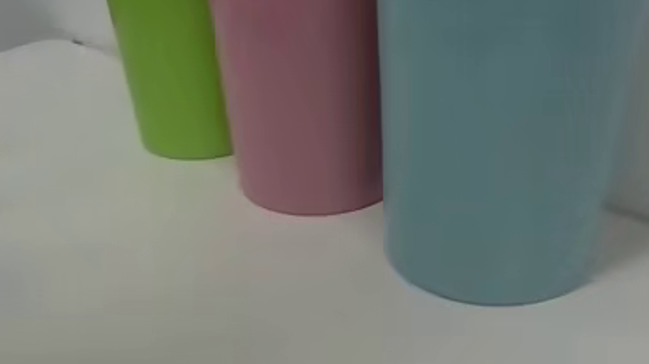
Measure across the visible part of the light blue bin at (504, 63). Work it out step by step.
Real span ≈ 14.2 cm
Edges: (381, 107), (626, 96)
Span in the image = √((626 − 381)² + (107 − 96)²) = 245 px
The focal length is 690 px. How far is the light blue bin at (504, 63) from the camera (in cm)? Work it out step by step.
Depth = focal length × real span / span in the image = 690 × 14.2 / 245 = 40.0 cm
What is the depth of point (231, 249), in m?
0.54
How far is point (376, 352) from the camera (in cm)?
43.1
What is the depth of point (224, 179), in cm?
64.4
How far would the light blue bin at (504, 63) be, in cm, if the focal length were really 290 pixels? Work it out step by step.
Depth = focal length × real span / span in the image = 290 × 14.2 / 245 = 16.8 cm
